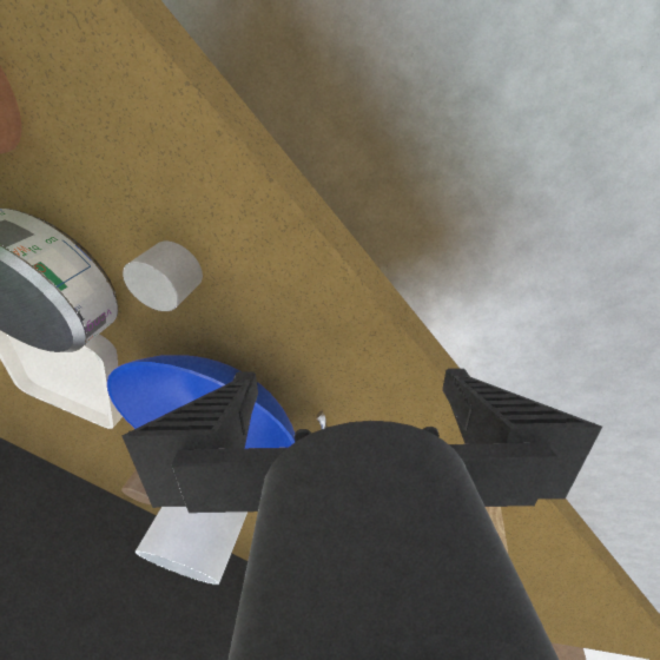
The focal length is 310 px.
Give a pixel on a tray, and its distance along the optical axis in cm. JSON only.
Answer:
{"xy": [65, 376], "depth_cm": 29.2}

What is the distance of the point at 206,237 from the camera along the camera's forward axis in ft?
0.506

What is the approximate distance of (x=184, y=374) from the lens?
0.776ft

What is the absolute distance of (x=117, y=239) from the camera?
0.169m

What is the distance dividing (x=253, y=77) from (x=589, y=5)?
1.877 feet

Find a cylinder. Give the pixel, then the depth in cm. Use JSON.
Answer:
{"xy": [163, 276], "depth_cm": 14.6}

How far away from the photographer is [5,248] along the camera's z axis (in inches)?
5.89

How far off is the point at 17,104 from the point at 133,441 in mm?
158

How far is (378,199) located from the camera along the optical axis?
0.718 meters

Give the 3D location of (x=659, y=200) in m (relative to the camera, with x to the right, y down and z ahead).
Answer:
(0.643, -0.252, 0.596)

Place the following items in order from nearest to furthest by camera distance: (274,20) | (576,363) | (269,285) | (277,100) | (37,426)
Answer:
(269,285)
(37,426)
(274,20)
(277,100)
(576,363)

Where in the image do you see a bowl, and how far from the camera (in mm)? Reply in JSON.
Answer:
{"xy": [177, 388], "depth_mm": 250}

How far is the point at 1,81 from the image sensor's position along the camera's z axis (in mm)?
125

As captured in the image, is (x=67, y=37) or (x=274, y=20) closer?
(x=67, y=37)

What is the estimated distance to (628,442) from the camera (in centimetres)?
103.6

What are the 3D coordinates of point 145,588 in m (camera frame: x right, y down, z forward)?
(-0.343, 0.482, 0.568)

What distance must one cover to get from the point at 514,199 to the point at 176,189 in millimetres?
724

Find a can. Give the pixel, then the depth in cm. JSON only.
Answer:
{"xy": [50, 285], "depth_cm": 15.9}

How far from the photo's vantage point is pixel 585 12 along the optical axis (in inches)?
18.47

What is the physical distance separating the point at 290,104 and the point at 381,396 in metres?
0.683

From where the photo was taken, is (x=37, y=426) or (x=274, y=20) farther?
(x=274, y=20)

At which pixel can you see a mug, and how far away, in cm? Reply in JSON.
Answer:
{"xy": [192, 541], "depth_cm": 28.4}
